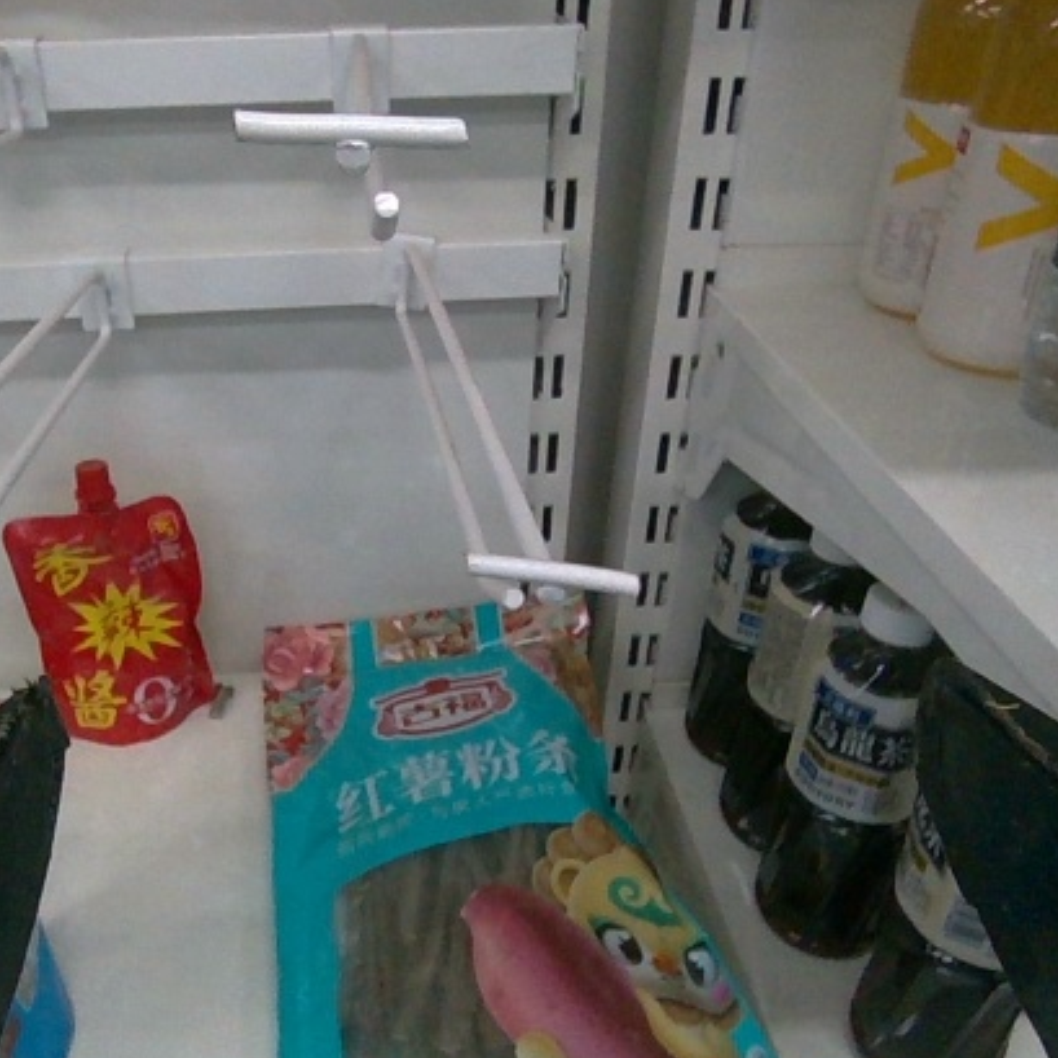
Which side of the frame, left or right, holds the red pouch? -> Left.
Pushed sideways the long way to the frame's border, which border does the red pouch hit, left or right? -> Right.
